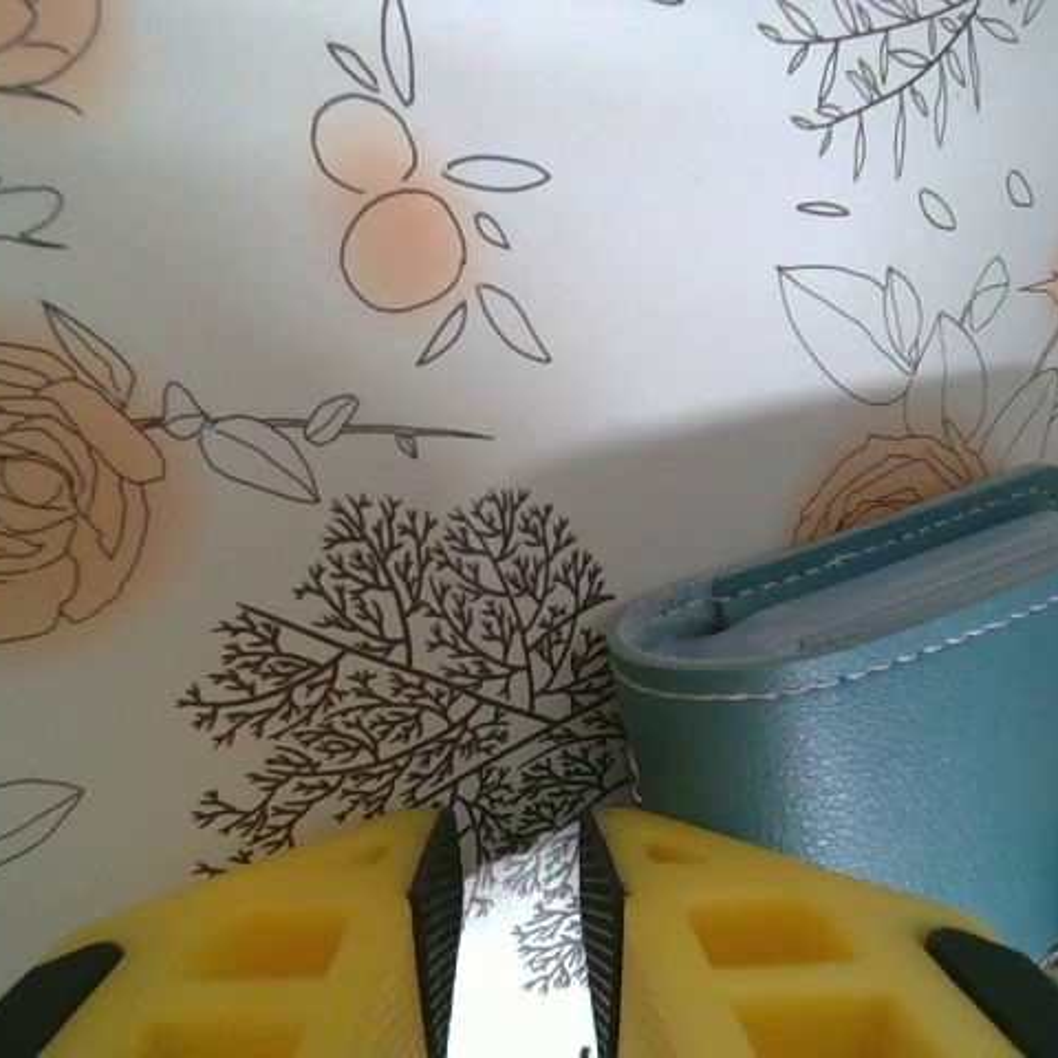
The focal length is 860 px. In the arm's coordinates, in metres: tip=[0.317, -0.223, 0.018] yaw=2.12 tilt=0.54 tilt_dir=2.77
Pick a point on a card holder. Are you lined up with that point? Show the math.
Card holder: at (920, 704)
Spot straight below the gripper: (509, 829)
Gap right in the picture ≈ 0.031 m
Gap up in the picture ≈ 0.018 m
Picture right, in the arm's axes = (cos(yaw), sin(yaw)) = (cos(2.12), sin(2.12)) = (-0.522, 0.853)
Picture up, in the arm's axes = (-sin(yaw), cos(yaw)) = (-0.853, -0.522)
Move = gap right × picture right + gap up × picture up = 0.031 × (-0.522, 0.853) + 0.018 × (-0.853, -0.522) = (-0.032, 0.017) m
New position = tip + move = (0.317, -0.223) + (-0.032, 0.017) = (0.285, -0.206) m
Distance to move = √((-0.032)² + 0.017²) = 0.036 m
Lined up (within 0.02 m)? 0.036 ≥ 0.02, so no
